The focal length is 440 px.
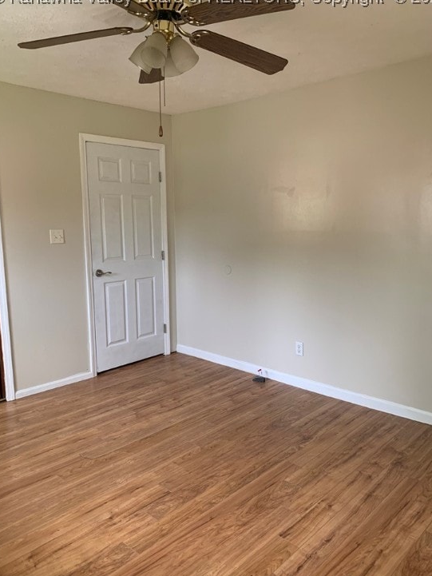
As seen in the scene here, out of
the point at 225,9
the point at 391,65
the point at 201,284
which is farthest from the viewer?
the point at 201,284

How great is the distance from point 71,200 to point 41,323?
3.47 feet

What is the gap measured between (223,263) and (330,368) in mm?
1393

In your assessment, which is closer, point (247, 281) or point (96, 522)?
point (96, 522)

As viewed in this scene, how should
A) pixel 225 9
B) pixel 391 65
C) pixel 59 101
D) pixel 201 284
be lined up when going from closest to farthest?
pixel 225 9 → pixel 391 65 → pixel 59 101 → pixel 201 284

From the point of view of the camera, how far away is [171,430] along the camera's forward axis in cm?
301

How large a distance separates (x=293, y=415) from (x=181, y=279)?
6.49ft

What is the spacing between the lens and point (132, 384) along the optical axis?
385 cm

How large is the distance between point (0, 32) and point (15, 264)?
165 cm

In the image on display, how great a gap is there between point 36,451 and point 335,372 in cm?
223

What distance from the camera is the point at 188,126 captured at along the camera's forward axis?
432cm

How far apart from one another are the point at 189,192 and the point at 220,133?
646 mm

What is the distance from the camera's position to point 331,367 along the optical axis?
11.5 ft

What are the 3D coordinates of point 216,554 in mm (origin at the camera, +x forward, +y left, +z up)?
(1890, -4, -1152)

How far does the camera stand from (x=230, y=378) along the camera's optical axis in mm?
3977

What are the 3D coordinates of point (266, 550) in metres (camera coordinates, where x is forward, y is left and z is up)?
(1.91, -0.22, -1.15)

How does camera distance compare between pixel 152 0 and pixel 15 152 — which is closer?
pixel 152 0

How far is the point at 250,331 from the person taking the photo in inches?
160

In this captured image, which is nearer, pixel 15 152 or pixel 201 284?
pixel 15 152

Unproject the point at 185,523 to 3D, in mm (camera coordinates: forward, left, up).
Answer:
(2088, 144, -1123)

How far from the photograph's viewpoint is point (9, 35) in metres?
2.40

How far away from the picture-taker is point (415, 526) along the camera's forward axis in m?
2.04

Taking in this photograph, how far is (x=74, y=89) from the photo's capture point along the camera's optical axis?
3435 millimetres
